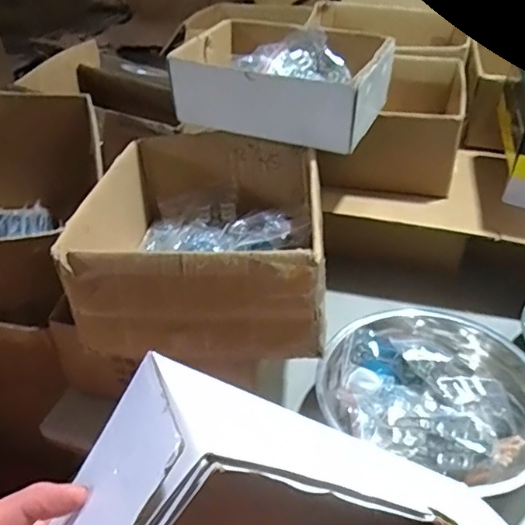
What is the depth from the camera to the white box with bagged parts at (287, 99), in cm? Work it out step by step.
Opposite edges: (167, 59), (387, 99)
True size across the view ~ 30.0 cm
Size in the image = sqrt((387 - 167)**2 + (99 - 59)**2) = 224 px
Focal length ~ 550 px
Distance from the camera = focal length * true size / size in the image = 550 * 30.0 / 224 = 73.7 cm
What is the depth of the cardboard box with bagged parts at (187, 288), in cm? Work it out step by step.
Opposite edges: (51, 247), (324, 247)
True size across the view ~ 32.2 cm
Size in the image = 324 - 51 = 273 px
Distance from the camera = focal length * true size / size in the image = 550 * 32.2 / 273 = 64.9 cm
